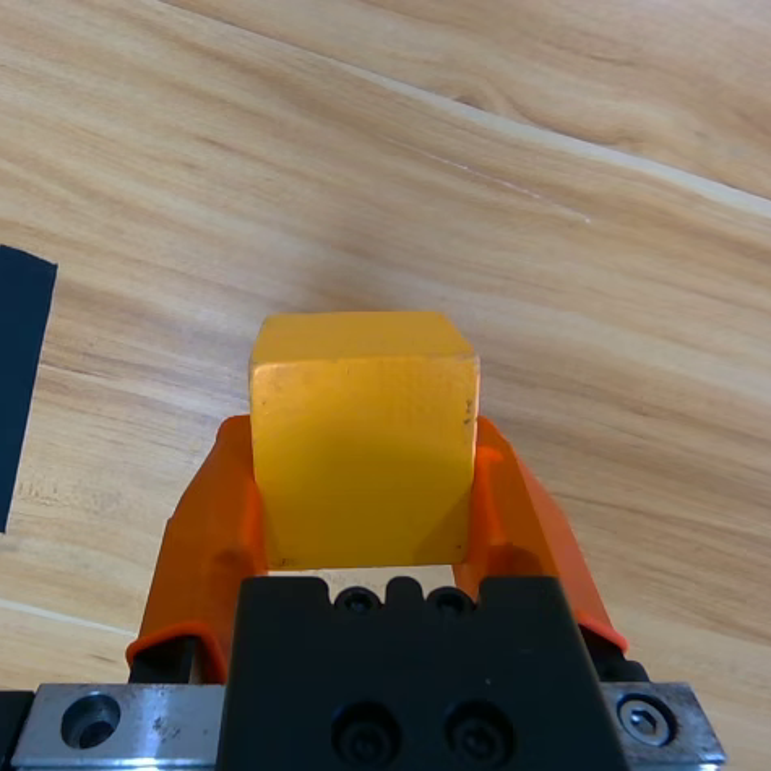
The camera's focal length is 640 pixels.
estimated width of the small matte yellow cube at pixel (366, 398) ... 1.5 in
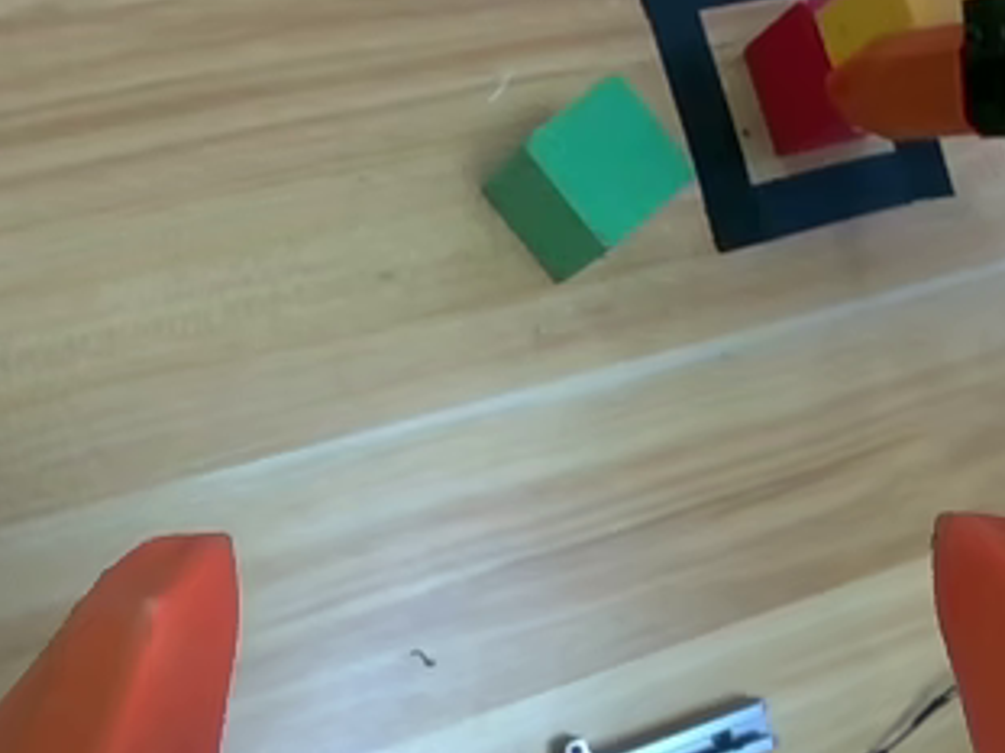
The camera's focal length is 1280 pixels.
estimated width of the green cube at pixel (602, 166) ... 2.1 in
